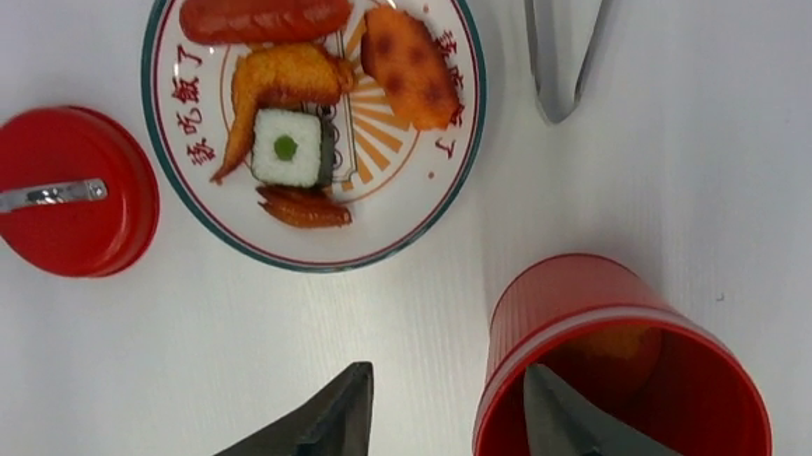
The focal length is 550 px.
Question: To put the red lid dead centre, is aiming the camera a bit more to the right the correct fix? Answer in JSON.
Answer: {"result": "no"}

Question: Suppose the red lid gets flicked horizontally so it crosses the whole picture before leaving. Does it go right or left? Answer in JSON.
Answer: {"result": "right"}

